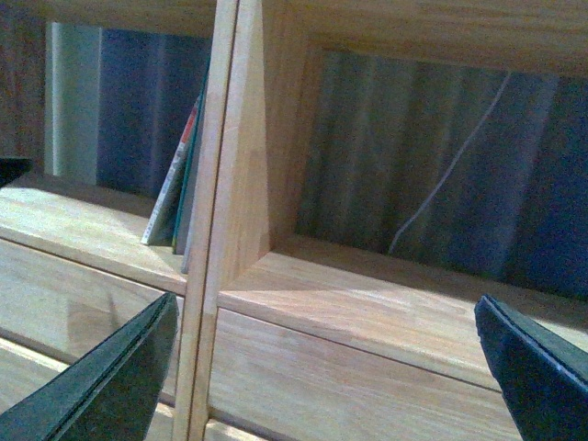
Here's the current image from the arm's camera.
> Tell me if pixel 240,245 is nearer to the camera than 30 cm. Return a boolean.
False
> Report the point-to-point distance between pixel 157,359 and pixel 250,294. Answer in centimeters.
Approximately 32.3 cm
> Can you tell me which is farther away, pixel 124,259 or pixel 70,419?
Pixel 124,259
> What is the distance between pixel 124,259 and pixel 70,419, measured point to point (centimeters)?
Approximately 41.2 cm
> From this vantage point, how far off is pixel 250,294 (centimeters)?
Approximately 40.6 cm
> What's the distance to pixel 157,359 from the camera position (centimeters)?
Approximately 8.7 cm
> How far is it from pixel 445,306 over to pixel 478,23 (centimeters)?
Approximately 32.3 cm
